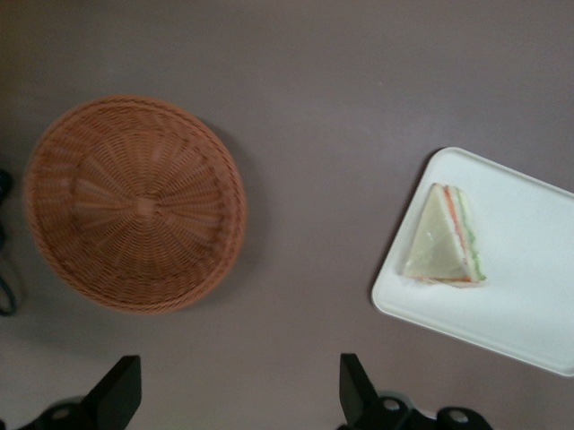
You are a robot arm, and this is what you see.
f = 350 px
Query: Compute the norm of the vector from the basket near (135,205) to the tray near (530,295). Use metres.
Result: 0.61 metres
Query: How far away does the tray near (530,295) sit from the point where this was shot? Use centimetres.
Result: 54 centimetres
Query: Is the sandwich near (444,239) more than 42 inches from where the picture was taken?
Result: No
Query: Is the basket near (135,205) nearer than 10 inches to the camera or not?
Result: No
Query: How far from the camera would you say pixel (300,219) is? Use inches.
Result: 20 inches
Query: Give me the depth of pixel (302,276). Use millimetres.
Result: 531 millimetres
